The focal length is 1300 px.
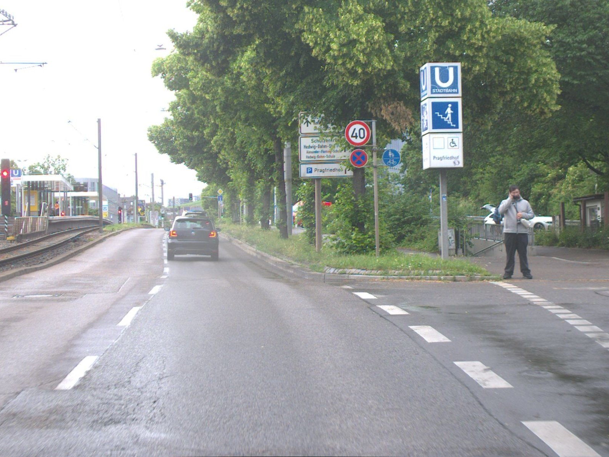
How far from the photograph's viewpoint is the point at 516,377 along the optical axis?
1130 cm

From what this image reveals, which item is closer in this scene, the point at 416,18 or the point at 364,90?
the point at 416,18

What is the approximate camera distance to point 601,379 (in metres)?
11.2

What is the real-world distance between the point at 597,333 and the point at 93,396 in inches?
251

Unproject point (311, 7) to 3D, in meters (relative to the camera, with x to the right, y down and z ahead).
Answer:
(0.17, -5.54, 32.93)

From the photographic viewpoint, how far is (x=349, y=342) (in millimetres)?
13857

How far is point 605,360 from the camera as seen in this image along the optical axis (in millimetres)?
12258

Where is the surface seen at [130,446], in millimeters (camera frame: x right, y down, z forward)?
(-1088, 1350, 8138)

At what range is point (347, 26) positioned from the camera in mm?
30107

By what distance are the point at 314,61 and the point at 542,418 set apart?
2416 centimetres

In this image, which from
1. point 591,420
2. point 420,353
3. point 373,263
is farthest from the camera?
point 373,263

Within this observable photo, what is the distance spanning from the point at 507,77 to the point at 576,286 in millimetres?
10235

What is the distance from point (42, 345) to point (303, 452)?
609 cm

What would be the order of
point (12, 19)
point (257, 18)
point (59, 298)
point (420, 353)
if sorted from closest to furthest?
point (420, 353) → point (59, 298) → point (257, 18) → point (12, 19)

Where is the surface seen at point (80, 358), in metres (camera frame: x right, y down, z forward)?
(-2.10, 1.21, 12.17)

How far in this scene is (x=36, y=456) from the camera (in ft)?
25.4

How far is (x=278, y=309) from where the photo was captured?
17563 millimetres

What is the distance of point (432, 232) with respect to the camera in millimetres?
48035

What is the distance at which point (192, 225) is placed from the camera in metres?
40.9

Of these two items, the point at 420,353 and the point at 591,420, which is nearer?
the point at 591,420

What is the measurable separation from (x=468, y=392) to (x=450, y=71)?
16924mm

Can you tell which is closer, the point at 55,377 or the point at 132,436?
the point at 132,436

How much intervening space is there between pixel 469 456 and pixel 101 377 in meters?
4.14
